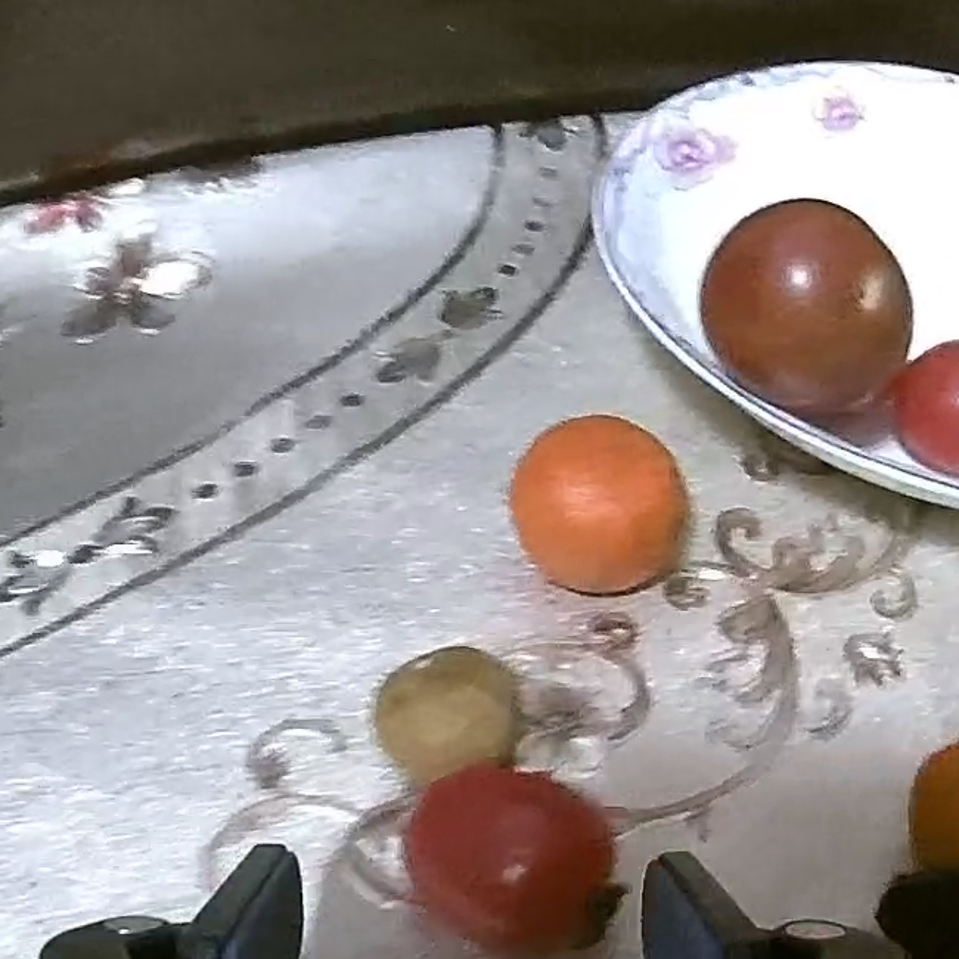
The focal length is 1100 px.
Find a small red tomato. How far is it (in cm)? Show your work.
Pixel: (508, 856)
Edges: (406, 857), (614, 857)
Span in pixels = 614 - 406 = 208 px
Physical span: about 3.2 cm
Depth = focal length * physical span / span in pixels = 1100 * 3.2 / 208 = 16.9 cm
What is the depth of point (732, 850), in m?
0.184
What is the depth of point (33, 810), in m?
0.192
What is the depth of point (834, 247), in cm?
18.2
